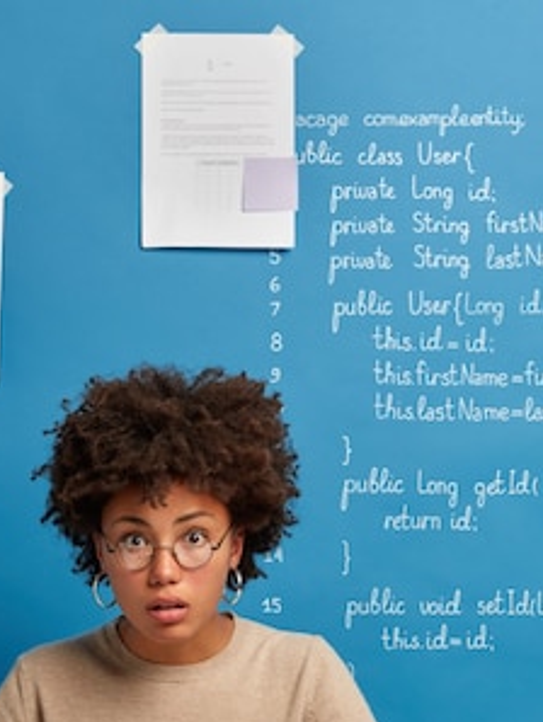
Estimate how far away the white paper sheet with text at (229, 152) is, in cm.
329.9
